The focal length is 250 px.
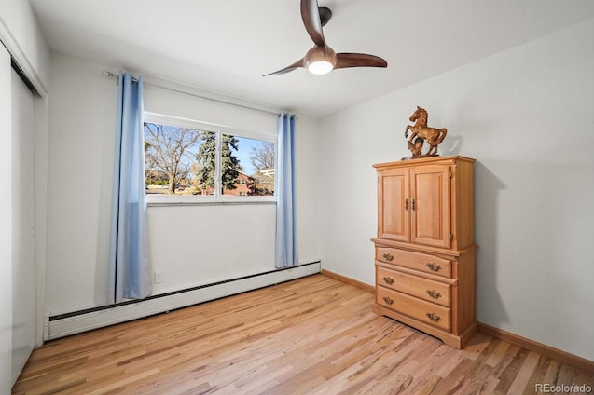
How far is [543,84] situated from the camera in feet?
6.59

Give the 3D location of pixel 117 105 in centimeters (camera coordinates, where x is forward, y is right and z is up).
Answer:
(244, -172, 88)

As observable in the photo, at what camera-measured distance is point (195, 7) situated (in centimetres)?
170

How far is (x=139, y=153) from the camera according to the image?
2.50 meters

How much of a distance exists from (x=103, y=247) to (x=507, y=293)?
3.69 m

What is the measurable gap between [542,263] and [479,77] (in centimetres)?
169

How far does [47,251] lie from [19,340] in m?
0.75

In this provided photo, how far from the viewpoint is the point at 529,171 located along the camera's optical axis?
2083mm

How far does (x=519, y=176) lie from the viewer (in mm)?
2130

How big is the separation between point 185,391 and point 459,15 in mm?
3105

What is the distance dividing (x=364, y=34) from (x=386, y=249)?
6.40ft

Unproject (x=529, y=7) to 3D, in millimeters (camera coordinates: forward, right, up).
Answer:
(1685, 1548, 1265)

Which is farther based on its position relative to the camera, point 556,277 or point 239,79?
point 239,79

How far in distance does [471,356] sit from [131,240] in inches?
123

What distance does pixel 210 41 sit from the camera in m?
2.07

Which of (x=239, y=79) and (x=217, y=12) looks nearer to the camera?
(x=217, y=12)

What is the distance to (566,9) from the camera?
5.59 feet

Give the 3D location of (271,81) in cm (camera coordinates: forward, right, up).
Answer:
(278, -28, 128)

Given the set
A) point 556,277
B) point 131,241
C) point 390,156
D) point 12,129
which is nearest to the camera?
point 12,129

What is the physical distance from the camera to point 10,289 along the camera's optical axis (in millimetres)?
1462

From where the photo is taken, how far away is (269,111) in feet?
11.6

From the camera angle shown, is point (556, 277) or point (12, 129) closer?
point (12, 129)

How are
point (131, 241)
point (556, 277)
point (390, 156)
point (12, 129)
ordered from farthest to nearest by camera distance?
point (390, 156) → point (131, 241) → point (556, 277) → point (12, 129)
